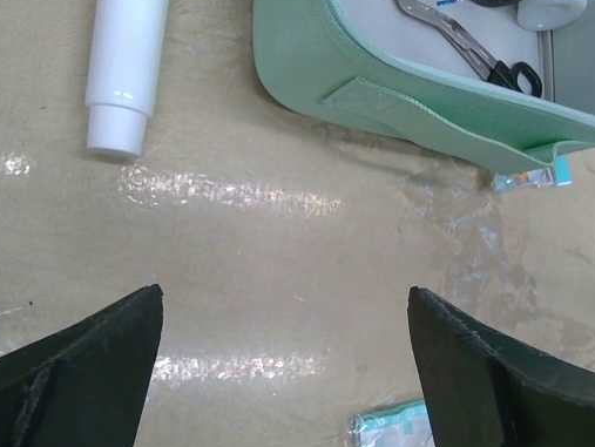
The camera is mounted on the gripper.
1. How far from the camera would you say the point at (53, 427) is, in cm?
I'd estimate 8.3cm.
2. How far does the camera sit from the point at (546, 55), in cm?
35.7cm or so.
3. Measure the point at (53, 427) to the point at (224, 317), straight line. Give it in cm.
~17.7cm
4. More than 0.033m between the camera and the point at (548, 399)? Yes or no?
Yes.
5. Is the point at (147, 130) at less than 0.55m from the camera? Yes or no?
Yes.
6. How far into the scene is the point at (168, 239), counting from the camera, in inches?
Around 9.8in.
